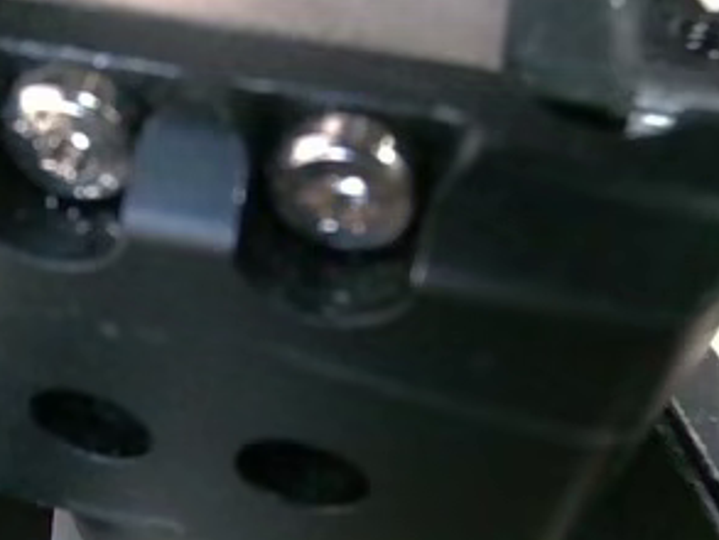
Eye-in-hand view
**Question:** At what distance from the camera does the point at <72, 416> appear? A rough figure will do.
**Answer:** 0.05 meters.

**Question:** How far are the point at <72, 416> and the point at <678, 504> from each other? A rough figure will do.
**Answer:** 0.04 meters.

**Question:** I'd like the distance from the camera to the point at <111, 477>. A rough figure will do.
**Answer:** 0.05 meters.

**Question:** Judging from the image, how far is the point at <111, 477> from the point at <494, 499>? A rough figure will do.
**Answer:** 0.02 meters.

